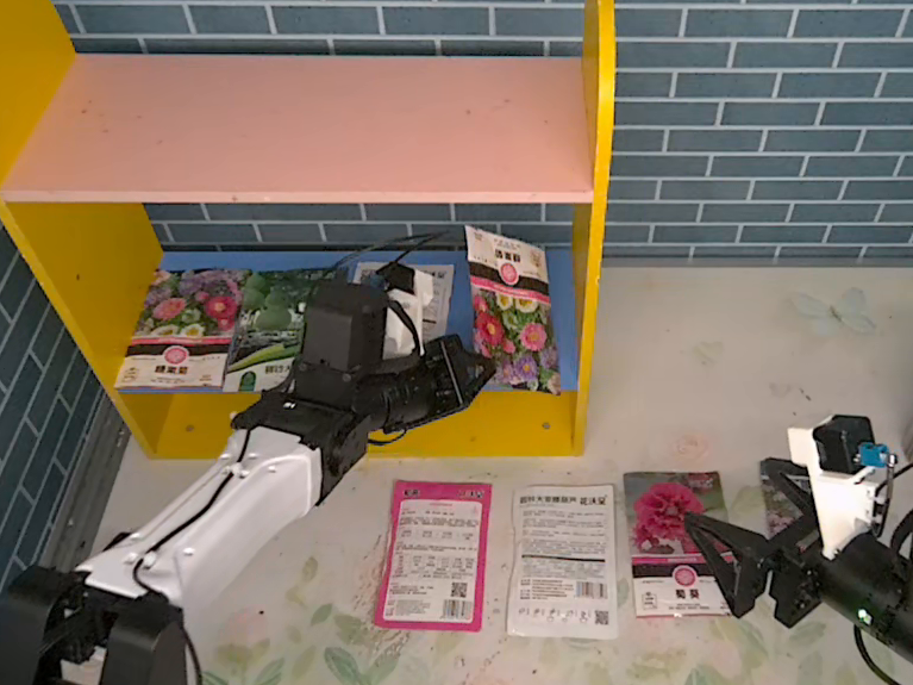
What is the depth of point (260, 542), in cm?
56.6
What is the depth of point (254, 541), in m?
0.556
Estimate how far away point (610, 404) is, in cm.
105.6
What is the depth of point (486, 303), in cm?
89.2
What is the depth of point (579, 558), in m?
0.956
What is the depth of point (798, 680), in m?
0.867
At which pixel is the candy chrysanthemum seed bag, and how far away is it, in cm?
(183, 338), 96.1 cm
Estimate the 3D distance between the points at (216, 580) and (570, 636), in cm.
46.2
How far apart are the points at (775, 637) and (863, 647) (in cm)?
28.7
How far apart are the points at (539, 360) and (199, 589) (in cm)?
47.4
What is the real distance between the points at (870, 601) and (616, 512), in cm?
43.0
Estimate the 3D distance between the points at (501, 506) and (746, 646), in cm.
30.2
